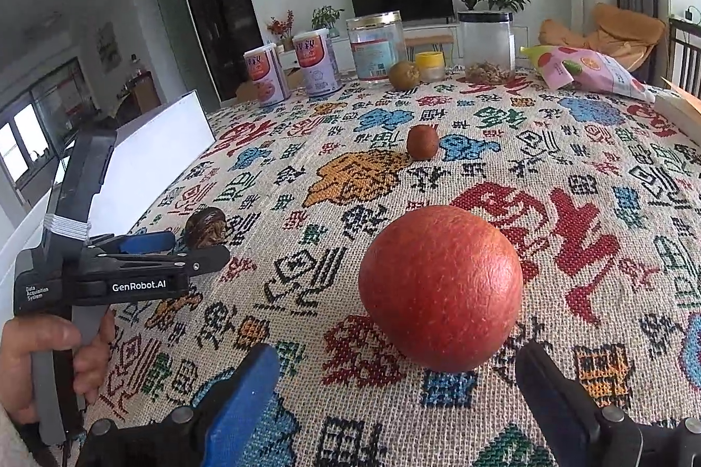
Suppose the right arm holds the red apple and the left arm holds the small brown round fruit near (423, 141), each across its width. Which arm has its fingers closer together, left arm or right arm?
A) left arm
B) right arm
Answer:
A) left arm
A slot cut to match the width of the small brown round fruit near (423, 141) is used for the red apple. Is the slot too narrow or too wide for it?
A) too wide
B) too narrow
Answer:
B) too narrow
